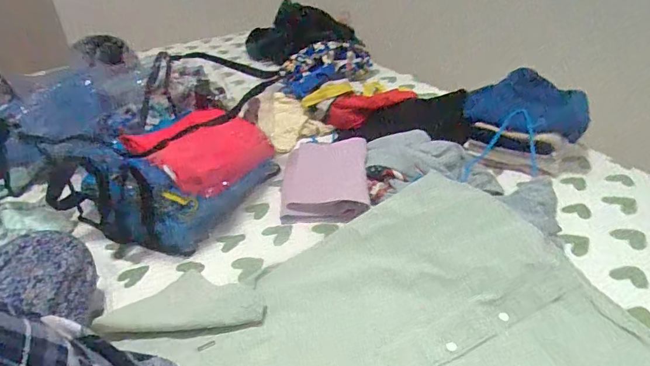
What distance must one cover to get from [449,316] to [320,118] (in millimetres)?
578

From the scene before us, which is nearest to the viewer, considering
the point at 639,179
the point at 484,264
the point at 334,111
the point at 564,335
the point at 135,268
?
the point at 564,335

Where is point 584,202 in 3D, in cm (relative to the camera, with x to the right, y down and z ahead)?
(45.6, 3.4, 74.9)

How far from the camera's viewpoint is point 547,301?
22.13 inches

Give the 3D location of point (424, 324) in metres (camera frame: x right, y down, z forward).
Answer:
(0.128, 0.182, 0.548)

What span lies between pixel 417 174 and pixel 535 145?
0.234 meters

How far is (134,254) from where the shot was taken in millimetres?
694

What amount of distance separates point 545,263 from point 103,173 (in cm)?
69.5

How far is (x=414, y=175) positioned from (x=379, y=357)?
349 mm

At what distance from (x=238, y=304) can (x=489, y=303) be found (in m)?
0.337

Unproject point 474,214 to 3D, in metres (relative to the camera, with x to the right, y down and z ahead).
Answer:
(0.228, 0.048, 0.652)

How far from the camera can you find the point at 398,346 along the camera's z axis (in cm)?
52.6

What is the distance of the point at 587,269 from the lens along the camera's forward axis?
61.8 cm

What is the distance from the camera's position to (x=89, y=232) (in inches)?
30.05

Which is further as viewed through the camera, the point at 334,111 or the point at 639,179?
the point at 334,111

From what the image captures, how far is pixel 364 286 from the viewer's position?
600 mm

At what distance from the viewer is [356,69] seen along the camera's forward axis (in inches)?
51.24

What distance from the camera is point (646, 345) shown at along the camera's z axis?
511 millimetres

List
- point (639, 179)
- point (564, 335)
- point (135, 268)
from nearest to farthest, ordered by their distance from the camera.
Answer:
point (564, 335) → point (135, 268) → point (639, 179)

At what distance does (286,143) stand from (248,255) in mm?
358

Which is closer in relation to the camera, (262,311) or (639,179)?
(262,311)

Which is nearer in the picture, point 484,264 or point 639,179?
point 484,264

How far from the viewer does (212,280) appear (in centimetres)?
64.4
